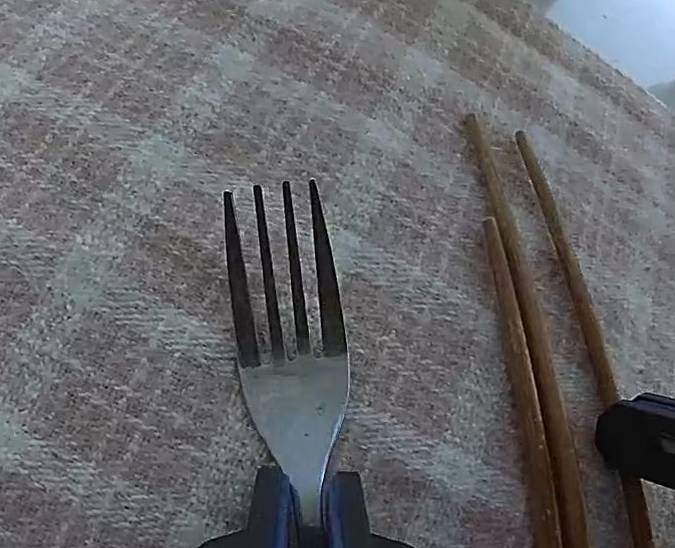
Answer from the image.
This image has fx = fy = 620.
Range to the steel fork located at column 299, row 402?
approx. 13.2 cm
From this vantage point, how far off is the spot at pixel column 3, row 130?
approx. 13.6 cm
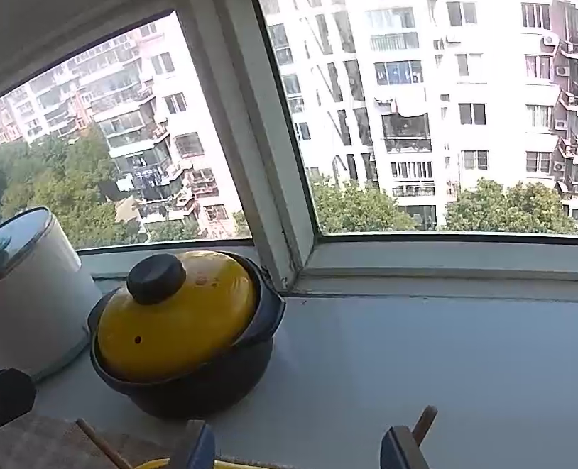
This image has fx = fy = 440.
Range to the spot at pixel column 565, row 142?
approx. 34.7 cm
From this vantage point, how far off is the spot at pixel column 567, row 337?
approx. 33.0 cm
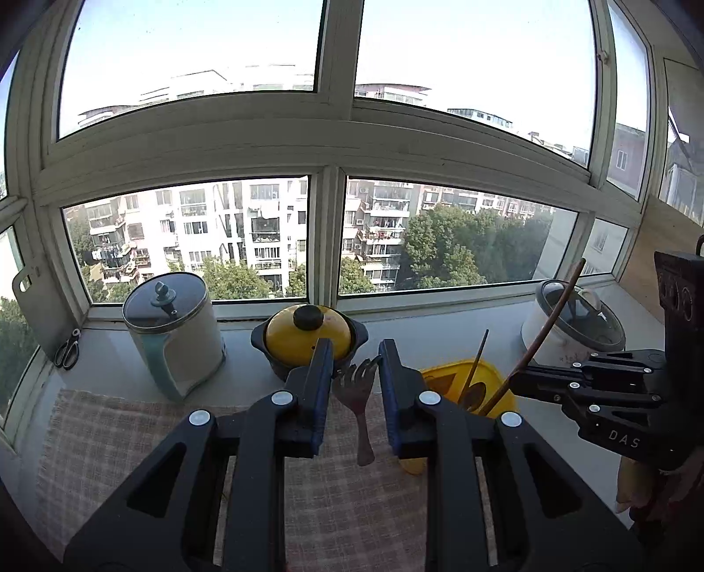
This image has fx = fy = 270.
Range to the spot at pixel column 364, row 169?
approx. 45.5 cm
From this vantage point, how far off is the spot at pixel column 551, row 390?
approx. 12.4 cm
